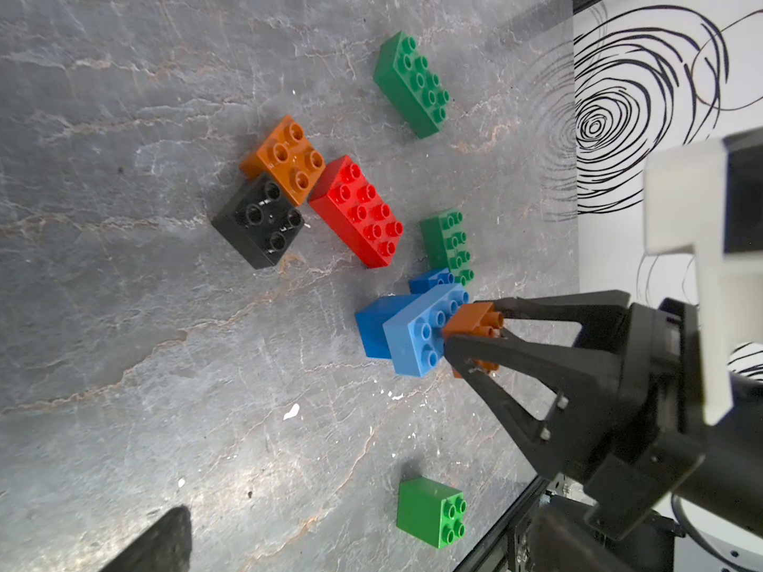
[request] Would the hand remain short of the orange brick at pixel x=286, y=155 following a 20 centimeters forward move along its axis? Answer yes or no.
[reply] no
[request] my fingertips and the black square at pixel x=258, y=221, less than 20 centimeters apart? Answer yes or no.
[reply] yes
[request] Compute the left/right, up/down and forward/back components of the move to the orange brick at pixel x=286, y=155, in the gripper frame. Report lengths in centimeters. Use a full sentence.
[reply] Move the gripper 3.6 centimeters to the left, 7.7 centimeters up and 13.3 centimeters forward.
